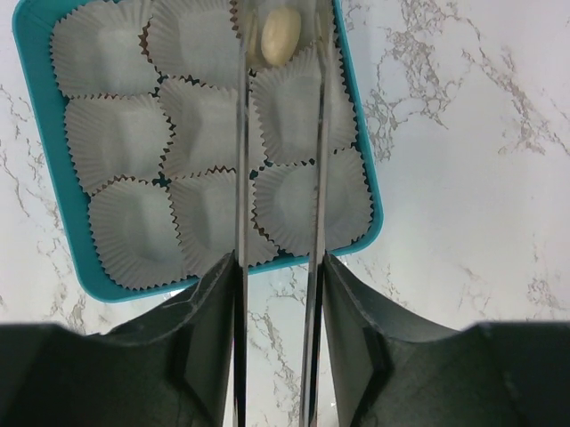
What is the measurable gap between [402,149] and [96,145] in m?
0.218

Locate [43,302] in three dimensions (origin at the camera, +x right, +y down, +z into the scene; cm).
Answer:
(-18.5, 6.8, 26.5)

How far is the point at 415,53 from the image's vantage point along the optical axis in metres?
0.245

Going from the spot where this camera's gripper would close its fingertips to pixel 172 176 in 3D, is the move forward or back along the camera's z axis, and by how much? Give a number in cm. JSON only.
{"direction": "forward", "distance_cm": 8.2}

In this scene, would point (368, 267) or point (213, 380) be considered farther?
point (368, 267)

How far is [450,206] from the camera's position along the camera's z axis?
0.252 m

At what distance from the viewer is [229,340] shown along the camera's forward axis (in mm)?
122

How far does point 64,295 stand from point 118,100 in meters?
0.155

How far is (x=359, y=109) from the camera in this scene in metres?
0.208

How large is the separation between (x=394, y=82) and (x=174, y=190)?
6.73 inches

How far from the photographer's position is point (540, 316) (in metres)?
0.257

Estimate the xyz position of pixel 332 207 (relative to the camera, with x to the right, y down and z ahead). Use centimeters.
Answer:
(3.5, -0.5, 25.1)

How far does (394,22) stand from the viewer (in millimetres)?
244

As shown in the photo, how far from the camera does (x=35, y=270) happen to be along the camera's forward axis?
264mm

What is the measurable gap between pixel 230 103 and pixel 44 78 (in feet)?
0.378

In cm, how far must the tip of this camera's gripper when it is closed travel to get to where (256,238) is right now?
8.0

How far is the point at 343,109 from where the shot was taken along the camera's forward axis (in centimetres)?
22.1

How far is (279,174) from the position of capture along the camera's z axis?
24.1cm

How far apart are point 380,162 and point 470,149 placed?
65mm

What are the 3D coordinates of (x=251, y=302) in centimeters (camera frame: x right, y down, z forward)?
(-2.4, 6.6, 26.1)

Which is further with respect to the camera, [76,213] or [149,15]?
[149,15]

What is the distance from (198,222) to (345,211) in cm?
10.6

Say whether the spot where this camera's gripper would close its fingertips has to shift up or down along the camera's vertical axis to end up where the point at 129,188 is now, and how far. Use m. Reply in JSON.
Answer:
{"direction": "up", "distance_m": 0.039}

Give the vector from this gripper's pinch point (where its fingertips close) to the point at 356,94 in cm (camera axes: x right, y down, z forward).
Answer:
(4.5, -9.2, 5.8)

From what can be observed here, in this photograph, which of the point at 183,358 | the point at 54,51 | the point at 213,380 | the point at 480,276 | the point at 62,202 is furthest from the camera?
the point at 480,276

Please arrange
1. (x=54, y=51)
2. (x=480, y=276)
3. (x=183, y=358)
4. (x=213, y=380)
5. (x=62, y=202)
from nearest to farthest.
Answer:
(x=183, y=358) < (x=213, y=380) < (x=62, y=202) < (x=54, y=51) < (x=480, y=276)

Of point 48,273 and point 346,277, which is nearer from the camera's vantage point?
point 346,277
